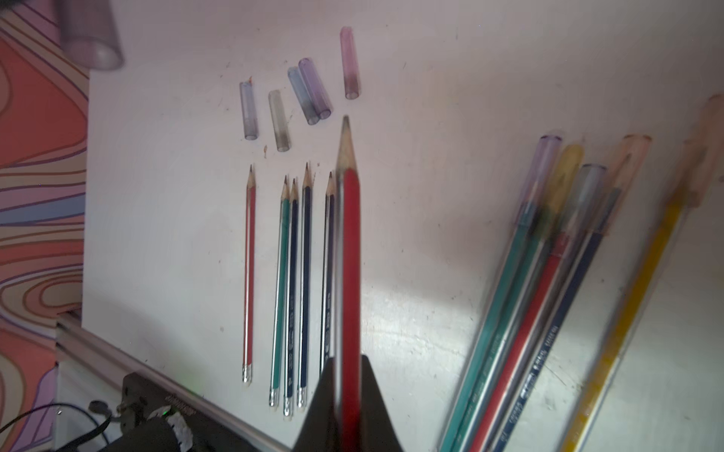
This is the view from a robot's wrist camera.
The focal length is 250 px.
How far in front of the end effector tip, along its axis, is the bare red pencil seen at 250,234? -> 141 mm from the fingertips.
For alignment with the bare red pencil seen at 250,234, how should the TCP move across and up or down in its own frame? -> Move the gripper 94 mm left and 23 mm down.
